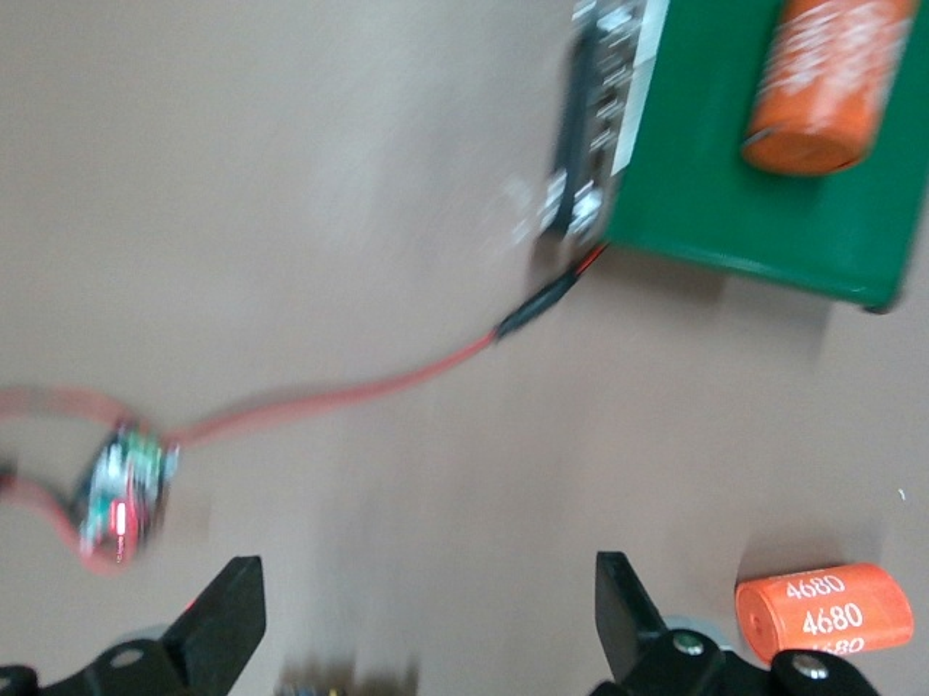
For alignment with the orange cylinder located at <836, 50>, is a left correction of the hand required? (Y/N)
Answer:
N.
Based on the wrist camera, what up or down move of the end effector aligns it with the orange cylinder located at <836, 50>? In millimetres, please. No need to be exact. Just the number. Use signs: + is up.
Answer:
184
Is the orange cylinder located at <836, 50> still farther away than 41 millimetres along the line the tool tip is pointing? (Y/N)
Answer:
Y.
